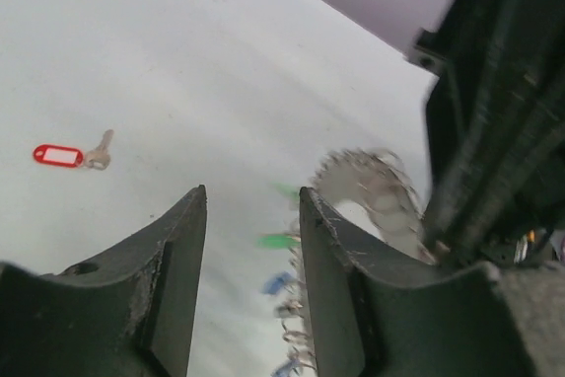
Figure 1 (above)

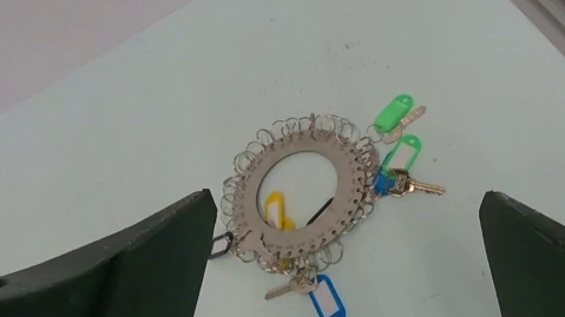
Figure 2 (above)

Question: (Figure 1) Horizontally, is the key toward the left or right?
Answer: left

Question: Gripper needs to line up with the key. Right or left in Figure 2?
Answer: right

